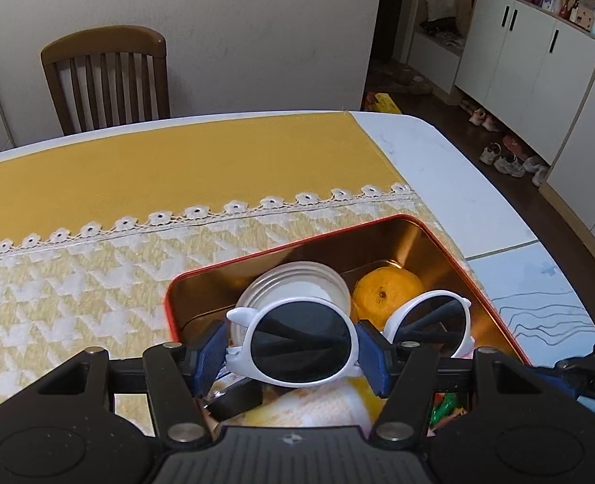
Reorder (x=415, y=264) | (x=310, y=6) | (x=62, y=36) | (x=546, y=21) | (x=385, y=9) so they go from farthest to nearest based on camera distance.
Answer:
(x=385, y=9)
(x=546, y=21)
(x=310, y=6)
(x=62, y=36)
(x=415, y=264)

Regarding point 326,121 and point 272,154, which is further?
point 326,121

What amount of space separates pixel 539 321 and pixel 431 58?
274.0 centimetres

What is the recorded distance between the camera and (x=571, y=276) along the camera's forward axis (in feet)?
4.34

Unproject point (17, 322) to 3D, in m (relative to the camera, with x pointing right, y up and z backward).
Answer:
(-0.234, -0.068, -0.224)

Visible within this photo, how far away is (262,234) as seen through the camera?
0.31 m

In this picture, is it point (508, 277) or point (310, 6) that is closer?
point (508, 277)

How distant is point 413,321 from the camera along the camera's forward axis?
6.05 inches

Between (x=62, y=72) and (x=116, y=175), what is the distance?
0.84 m

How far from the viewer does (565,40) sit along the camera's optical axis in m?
1.25

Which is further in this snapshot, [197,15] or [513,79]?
[513,79]

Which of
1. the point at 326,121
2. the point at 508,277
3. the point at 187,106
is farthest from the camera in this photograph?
the point at 187,106

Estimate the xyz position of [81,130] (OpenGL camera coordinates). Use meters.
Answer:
(-0.701, 0.363, -0.968)

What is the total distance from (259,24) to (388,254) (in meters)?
0.98

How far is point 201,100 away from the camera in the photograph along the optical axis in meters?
1.09

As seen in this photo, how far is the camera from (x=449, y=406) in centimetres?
20.0

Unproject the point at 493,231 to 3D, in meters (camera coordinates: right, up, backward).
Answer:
(0.216, 0.011, -0.351)

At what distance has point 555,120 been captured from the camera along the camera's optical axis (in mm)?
1507

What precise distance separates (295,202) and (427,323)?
0.706 feet

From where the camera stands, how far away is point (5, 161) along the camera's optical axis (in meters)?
0.36

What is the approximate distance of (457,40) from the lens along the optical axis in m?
2.17

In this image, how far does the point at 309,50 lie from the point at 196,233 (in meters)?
1.00

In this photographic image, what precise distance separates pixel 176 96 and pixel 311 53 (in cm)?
47.2
